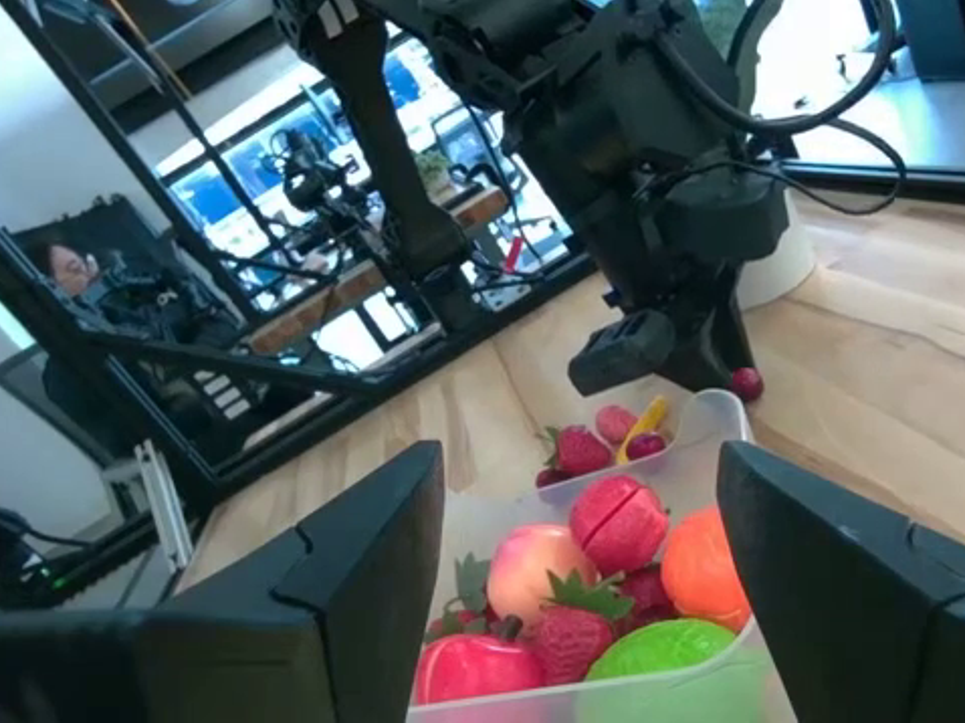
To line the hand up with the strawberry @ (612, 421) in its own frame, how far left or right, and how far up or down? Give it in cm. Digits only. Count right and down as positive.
(+4.1, +13.8)
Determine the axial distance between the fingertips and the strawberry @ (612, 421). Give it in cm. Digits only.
30.0
